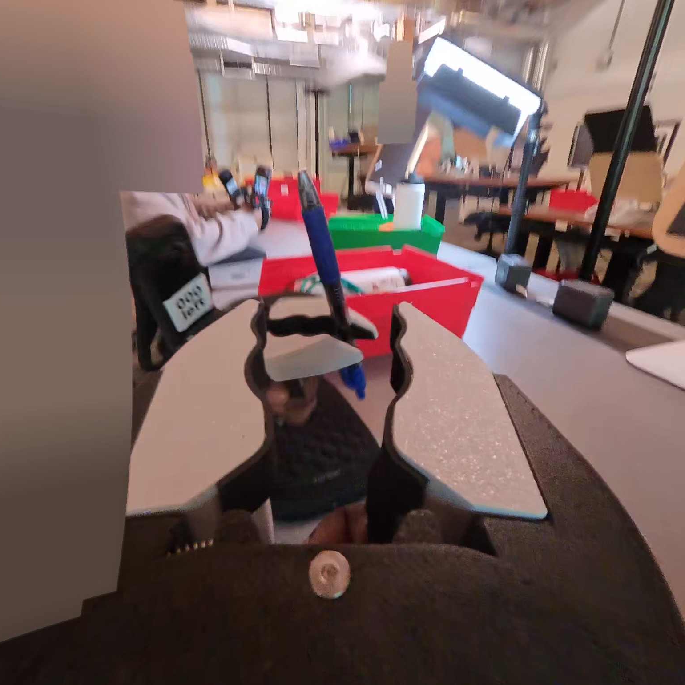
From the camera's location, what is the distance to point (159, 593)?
4.8 cm

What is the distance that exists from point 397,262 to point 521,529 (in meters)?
0.664

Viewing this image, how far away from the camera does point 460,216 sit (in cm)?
456.1

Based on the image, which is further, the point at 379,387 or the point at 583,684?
the point at 379,387

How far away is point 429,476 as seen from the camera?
0.227 feet

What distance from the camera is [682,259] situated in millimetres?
1537

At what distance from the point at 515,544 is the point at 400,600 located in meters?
0.023

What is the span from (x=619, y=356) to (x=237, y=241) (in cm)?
83.4

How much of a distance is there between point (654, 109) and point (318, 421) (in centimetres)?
565.0

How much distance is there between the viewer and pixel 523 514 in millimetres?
64

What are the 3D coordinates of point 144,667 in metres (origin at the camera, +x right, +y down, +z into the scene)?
(-0.023, 0.038, 0.042)

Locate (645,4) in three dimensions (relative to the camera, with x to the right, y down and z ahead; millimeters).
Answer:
(3300, -3699, 3883)

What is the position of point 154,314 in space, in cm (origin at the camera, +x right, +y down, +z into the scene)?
(-13.9, -2.1, 25.8)

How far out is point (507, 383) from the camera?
0.304 ft

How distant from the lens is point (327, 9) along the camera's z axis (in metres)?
4.077

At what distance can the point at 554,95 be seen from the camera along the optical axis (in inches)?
194.45

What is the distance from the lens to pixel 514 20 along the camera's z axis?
4679 mm

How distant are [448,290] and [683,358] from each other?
0.349 meters

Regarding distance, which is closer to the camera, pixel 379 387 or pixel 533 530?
pixel 533 530

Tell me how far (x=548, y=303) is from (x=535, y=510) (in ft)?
2.408

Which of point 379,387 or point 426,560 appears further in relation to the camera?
point 379,387
